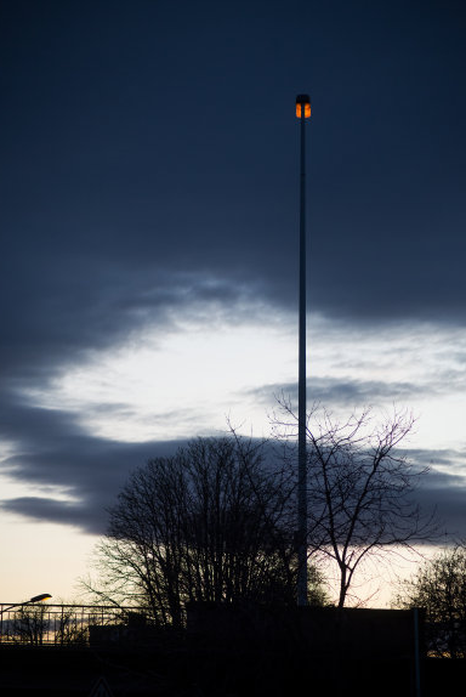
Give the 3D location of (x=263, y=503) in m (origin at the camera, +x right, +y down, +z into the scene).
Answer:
(0.65, 3.23, 17.36)

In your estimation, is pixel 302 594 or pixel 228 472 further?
pixel 228 472

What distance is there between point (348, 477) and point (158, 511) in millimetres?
24138

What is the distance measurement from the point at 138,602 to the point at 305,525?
21.4 meters

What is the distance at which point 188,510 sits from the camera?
38.9 metres

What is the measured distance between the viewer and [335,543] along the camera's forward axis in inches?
676

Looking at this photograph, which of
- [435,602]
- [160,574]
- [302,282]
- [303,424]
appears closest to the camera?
[303,424]

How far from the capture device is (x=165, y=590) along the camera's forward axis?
2951cm

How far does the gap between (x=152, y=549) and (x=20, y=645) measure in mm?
10114

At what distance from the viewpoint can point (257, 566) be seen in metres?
17.9

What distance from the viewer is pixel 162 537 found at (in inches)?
1564

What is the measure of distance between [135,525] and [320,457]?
25125 millimetres

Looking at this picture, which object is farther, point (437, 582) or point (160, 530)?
point (437, 582)

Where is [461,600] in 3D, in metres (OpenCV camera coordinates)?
(12.71, 14.00, 46.25)

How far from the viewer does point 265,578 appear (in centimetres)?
1689

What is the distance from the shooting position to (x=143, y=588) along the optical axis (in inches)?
1525

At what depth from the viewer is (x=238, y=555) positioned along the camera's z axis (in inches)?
766

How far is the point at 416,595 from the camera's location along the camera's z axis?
50062mm

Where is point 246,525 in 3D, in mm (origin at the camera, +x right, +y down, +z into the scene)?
(365, 4615, 21714)

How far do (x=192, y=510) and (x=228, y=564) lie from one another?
16454mm

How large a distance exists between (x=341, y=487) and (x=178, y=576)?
13.0m

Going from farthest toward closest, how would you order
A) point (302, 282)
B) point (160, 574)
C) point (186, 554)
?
point (160, 574), point (186, 554), point (302, 282)

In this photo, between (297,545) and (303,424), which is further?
(303,424)
